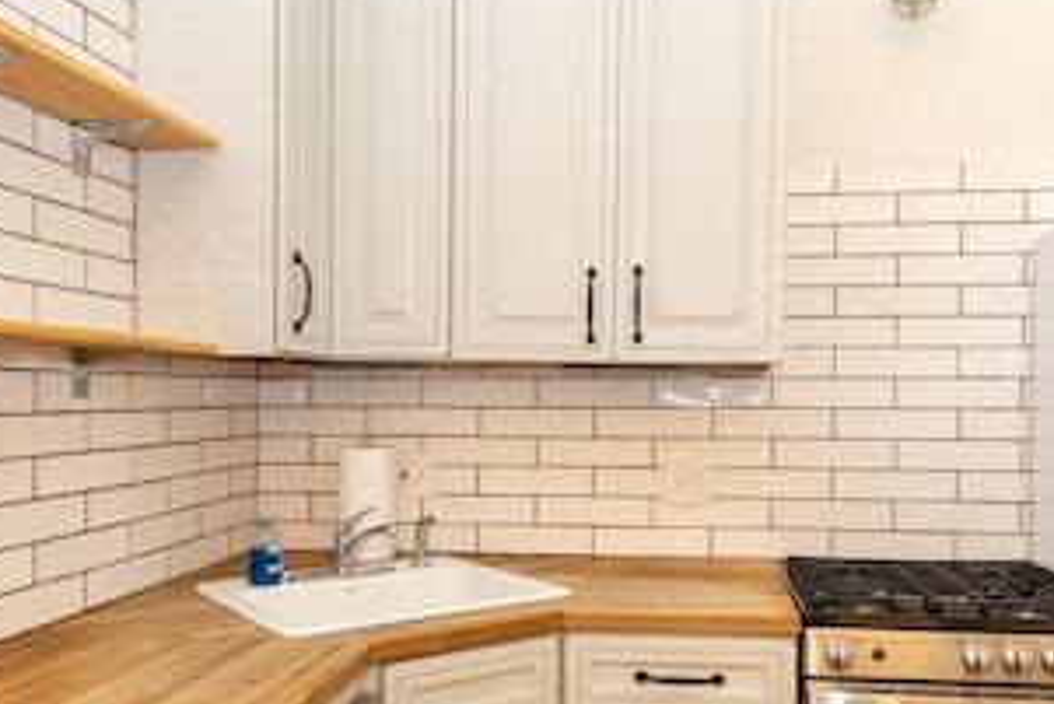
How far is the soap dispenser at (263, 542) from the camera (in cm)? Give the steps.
Edge pixels: (265, 496), (265, 586)
Actual size ≈ 19.6 cm
Size in the image = 586 − 496 = 90 px
Focal length ≈ 1170 px
Distance from the camera = focal length × actual size ÷ size in the image = 1170 × 19.6 ÷ 90 = 254.8 cm
